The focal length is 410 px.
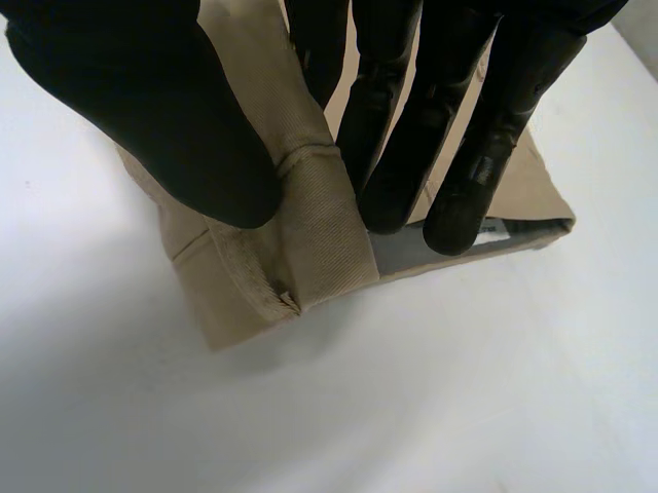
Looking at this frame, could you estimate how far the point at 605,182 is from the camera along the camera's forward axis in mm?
395

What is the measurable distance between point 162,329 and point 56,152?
0.091 m

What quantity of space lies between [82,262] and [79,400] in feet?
0.172

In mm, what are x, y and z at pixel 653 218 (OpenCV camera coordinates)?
(336, -26, 411)

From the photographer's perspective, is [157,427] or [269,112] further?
[157,427]

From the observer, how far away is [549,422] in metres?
0.240

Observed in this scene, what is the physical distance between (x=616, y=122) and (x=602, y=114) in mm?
23

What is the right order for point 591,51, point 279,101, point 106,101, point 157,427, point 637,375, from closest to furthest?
point 106,101, point 279,101, point 157,427, point 637,375, point 591,51

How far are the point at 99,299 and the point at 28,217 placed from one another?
0.143ft

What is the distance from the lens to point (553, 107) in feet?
1.348

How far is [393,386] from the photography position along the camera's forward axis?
0.201 metres

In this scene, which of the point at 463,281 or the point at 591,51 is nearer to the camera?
the point at 463,281

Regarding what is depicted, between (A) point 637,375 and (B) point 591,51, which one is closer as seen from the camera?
(A) point 637,375

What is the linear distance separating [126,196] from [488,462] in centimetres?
22.3

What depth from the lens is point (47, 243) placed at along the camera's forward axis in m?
0.158

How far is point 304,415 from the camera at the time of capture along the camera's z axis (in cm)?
17.6

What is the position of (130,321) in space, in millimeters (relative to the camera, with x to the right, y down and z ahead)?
(-77, 31, 160)

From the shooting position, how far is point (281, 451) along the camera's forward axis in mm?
165

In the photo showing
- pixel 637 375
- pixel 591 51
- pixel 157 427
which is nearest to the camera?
pixel 157 427

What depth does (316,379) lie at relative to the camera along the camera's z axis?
7.27 inches

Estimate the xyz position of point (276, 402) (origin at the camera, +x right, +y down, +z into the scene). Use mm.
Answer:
(-21, 68, 173)

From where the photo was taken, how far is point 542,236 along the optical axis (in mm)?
286

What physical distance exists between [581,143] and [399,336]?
32.8 centimetres
